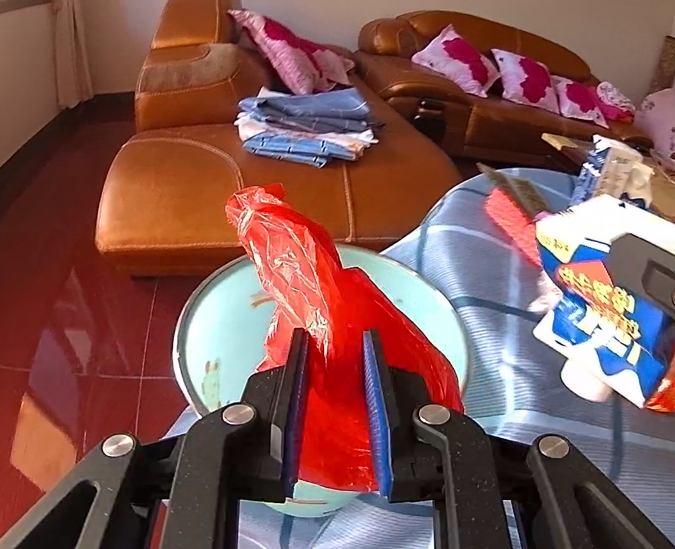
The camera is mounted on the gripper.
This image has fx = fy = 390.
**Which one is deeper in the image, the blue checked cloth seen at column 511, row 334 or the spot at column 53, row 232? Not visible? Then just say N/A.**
spot at column 53, row 232

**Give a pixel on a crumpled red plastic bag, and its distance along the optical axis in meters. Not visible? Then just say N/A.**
column 328, row 334, 0.116 m

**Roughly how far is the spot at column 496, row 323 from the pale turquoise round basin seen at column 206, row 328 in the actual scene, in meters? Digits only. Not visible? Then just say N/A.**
0.234

